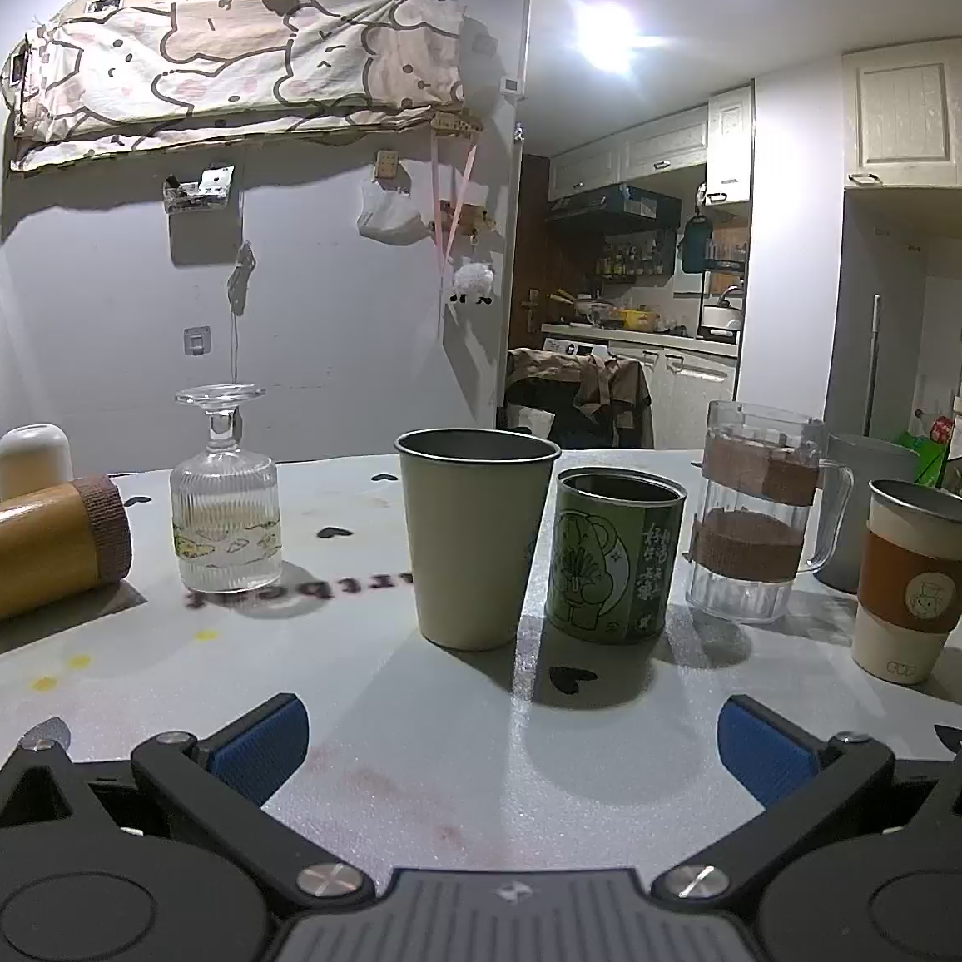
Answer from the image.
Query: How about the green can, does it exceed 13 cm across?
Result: No
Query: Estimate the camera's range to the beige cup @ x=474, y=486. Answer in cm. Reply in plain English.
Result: It's roughly 27.5 cm from the lens.
